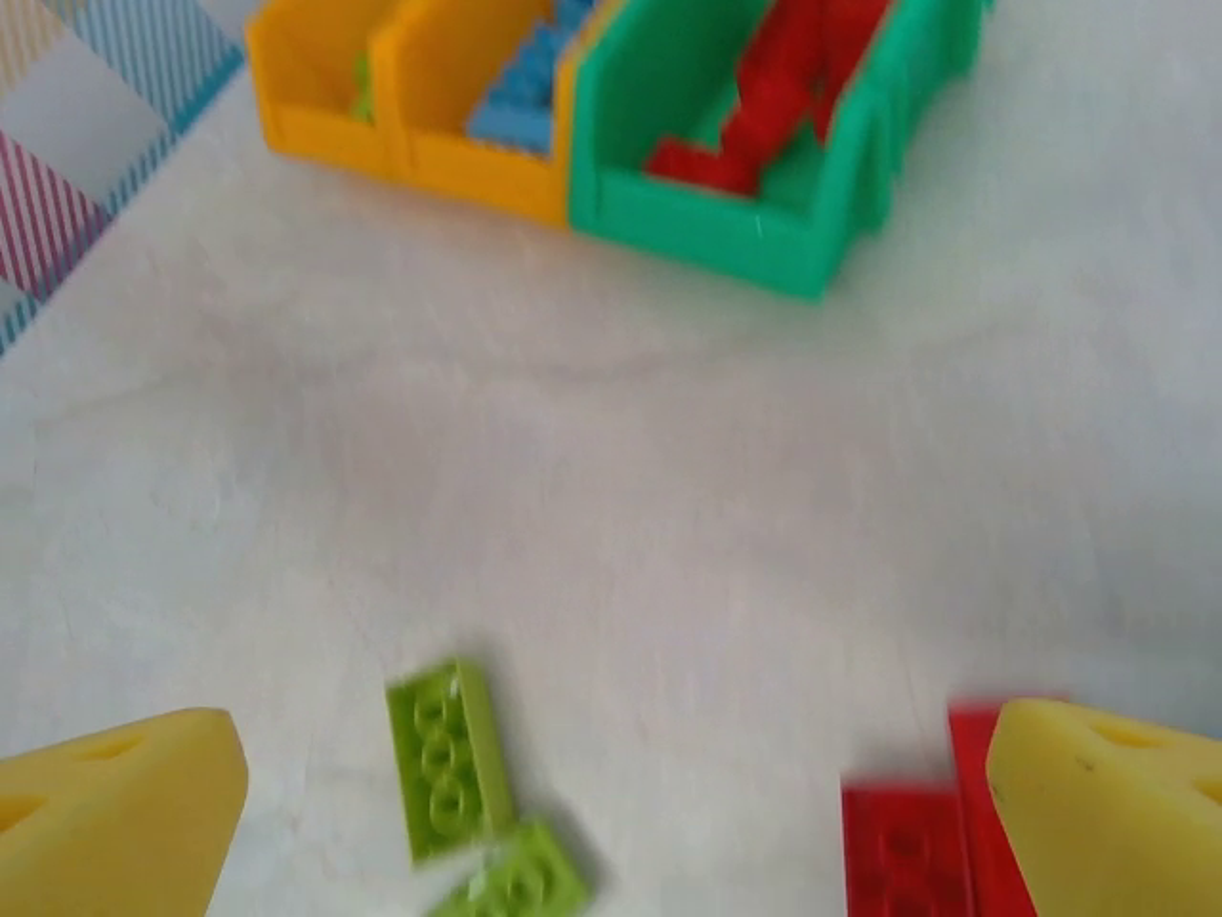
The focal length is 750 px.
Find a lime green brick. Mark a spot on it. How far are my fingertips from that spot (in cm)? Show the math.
Where the fingertips would meet: at (614, 744), depth ≈ 9.3 cm
Lime green brick: at (443, 726), depth ≈ 26.5 cm
Ahead = object depth - fingertip depth = 26.5 - 9.3 = 17.2 cm
Right of the fingertips ≈ -5.8 cm
Down from the fingertips ≈ 5.9 cm
Distance = √(ahead² + right² + down²) = √(17.2² + (-5.8)² + 5.9²) = 19.1 cm
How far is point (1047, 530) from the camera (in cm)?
24.3
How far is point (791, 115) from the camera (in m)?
0.317
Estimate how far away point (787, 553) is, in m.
0.270
